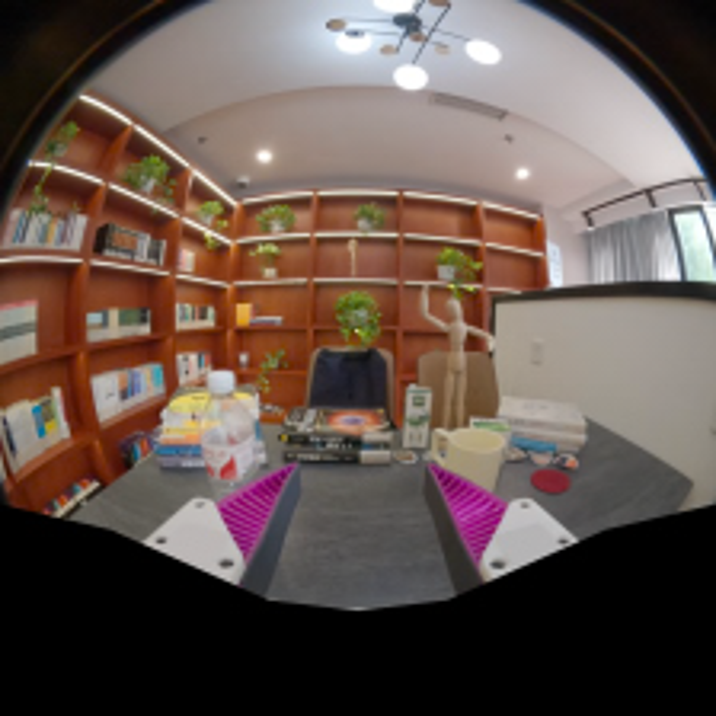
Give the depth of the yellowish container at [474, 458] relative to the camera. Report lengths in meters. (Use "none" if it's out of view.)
0.3 m
